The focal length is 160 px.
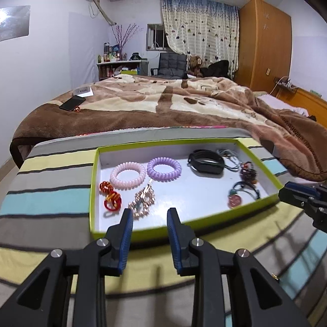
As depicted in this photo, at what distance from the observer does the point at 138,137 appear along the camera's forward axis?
32.3 centimetres

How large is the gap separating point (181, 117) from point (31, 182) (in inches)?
22.05

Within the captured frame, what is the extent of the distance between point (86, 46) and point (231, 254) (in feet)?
8.182

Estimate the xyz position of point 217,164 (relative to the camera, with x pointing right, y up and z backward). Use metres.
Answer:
(0.089, -0.001, -0.244)

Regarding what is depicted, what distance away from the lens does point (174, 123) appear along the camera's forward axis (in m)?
0.571

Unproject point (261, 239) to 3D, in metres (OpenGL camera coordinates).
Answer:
(0.134, -0.097, -0.157)

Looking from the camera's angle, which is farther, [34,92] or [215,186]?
[34,92]

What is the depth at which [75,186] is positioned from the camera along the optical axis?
20.2 centimetres

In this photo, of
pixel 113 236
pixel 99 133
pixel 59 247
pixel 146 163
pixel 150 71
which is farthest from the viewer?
pixel 150 71

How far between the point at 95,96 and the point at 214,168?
2.602ft

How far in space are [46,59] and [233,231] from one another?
190.7cm

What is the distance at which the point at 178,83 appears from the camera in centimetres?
113.6

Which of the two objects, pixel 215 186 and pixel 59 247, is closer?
pixel 59 247

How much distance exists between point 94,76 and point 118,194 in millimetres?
2464

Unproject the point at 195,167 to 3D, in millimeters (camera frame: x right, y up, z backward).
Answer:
(53, -6, -248)

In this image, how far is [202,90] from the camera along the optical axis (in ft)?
3.507

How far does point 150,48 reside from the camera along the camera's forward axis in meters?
2.121

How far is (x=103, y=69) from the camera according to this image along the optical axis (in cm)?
206.1

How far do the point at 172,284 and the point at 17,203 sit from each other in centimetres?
24.4

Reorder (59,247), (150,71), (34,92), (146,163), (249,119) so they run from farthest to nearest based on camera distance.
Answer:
(150,71), (34,92), (249,119), (146,163), (59,247)

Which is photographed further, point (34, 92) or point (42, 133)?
point (34, 92)

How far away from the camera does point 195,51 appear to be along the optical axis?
1.989 meters

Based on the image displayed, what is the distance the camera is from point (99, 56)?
187.9 centimetres
